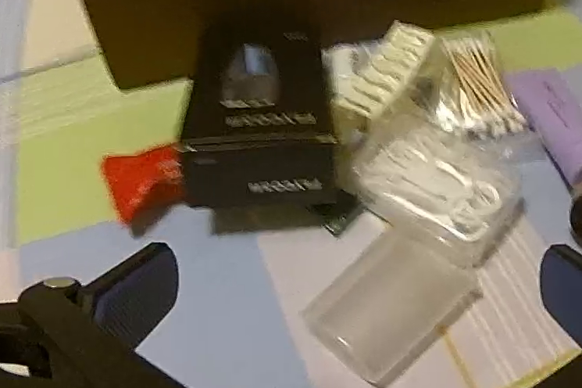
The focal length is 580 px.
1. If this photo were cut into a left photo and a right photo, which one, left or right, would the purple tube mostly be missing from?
left
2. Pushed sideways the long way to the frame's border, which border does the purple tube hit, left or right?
left
